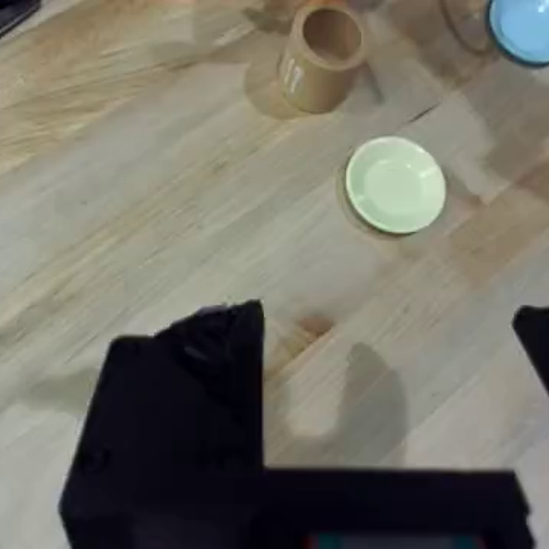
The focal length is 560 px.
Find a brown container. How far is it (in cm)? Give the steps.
Pixel: (325, 52)
Edges: (287, 45), (356, 68)
Apparent size = √((356 − 287)² + (68 − 45)²) = 73 px
True size ≈ 5.3 cm
Depth = focal length × true size ÷ apparent size = 560 × 5.3 ÷ 73 = 40.7 cm
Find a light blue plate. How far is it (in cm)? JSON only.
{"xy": [532, 25], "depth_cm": 49.1}
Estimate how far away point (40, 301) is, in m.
0.372
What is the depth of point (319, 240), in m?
0.415
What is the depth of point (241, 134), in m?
0.426
